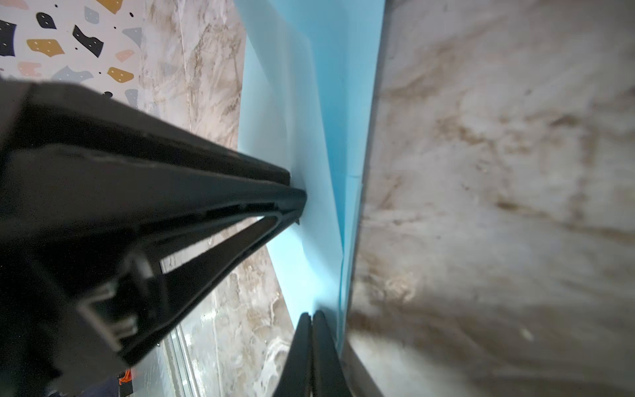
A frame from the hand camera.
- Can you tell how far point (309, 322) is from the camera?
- 3.4in
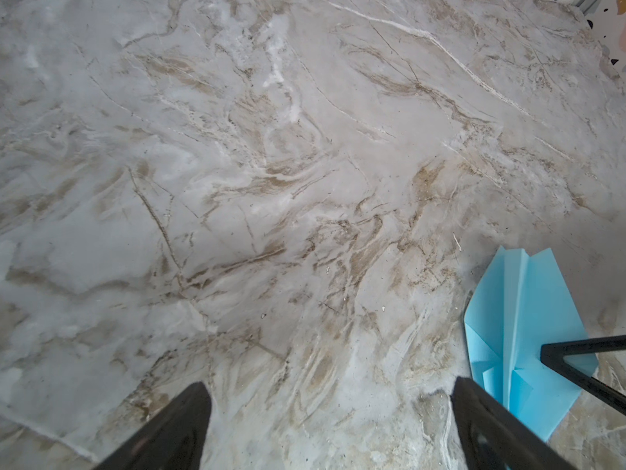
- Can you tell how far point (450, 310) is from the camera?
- 9.4in
